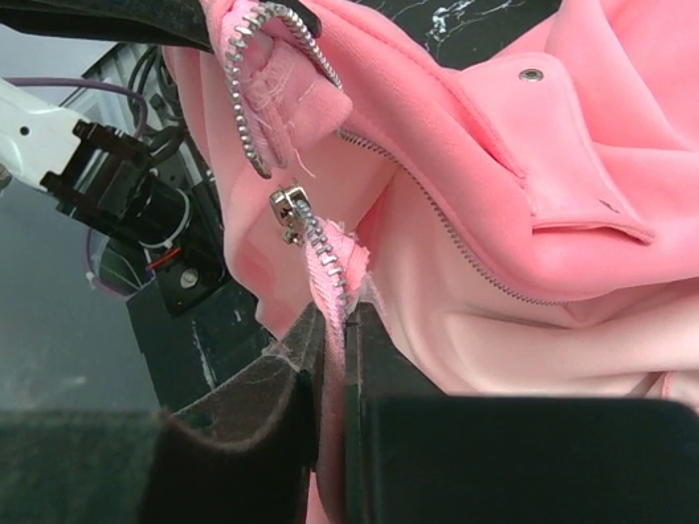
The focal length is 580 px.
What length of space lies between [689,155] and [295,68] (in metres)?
0.269

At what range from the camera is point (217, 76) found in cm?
15.2

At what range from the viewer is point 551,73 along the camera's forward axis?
1.040 ft

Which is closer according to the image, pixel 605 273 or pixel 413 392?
pixel 413 392

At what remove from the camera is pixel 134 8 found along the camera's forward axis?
0.114 meters

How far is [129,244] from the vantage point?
1.954 feet

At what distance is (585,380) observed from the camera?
33.3 cm

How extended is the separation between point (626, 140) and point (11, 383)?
0.625 meters

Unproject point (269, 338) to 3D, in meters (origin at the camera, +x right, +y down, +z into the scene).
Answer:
(-0.067, 0.064, 0.488)

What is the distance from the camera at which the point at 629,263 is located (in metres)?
0.240

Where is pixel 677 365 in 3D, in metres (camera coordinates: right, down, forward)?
(0.176, 0.056, 0.303)

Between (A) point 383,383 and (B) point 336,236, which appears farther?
(B) point 336,236

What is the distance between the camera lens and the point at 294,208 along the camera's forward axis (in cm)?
13.9

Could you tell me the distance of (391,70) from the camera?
16.9 centimetres

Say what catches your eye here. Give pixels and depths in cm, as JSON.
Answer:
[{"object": "metal slider", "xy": [287, 208], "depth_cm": 14.1}]

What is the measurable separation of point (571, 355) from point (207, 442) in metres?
0.326

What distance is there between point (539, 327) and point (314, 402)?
29.1 cm

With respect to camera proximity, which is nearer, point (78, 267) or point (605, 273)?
point (605, 273)
